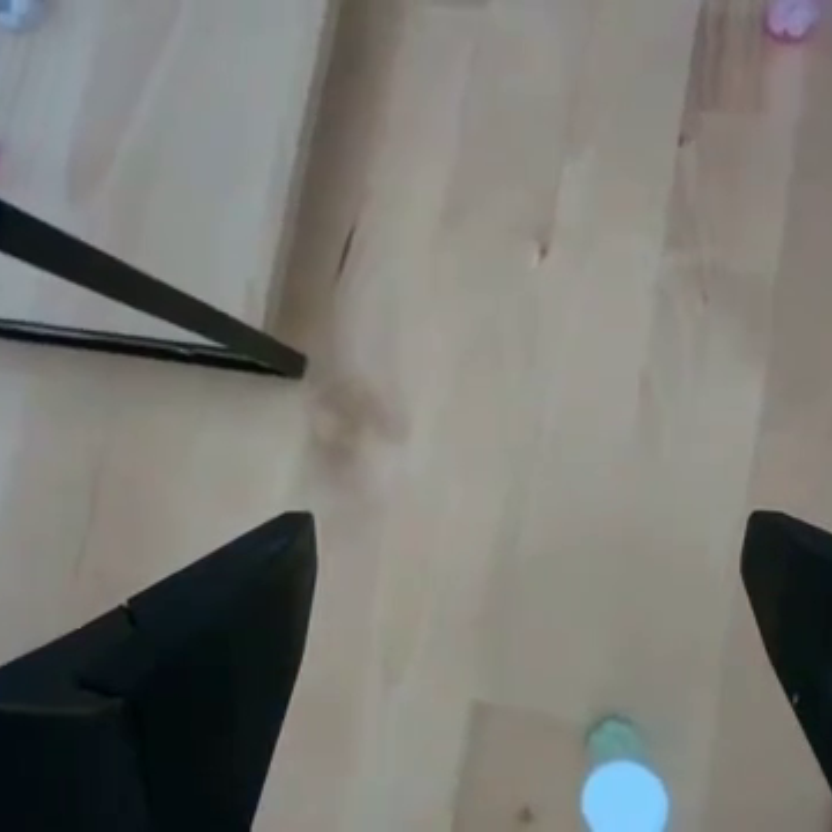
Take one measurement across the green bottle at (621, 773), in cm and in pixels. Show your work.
Real span ≈ 2.1 cm
Endpoints: (585, 773), (655, 773)
Span in pixels = 655 - 585 = 70 px
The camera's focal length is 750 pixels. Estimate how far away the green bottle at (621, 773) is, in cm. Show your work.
Distance = focal length × real span / span in pixels = 750 × 2.1 / 70 = 22.5 cm
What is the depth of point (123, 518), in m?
0.34
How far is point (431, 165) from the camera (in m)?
0.34
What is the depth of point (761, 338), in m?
0.30
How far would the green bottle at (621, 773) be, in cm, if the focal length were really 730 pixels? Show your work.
Distance = focal length × real span / span in pixels = 730 × 2.1 / 70 = 21.9 cm
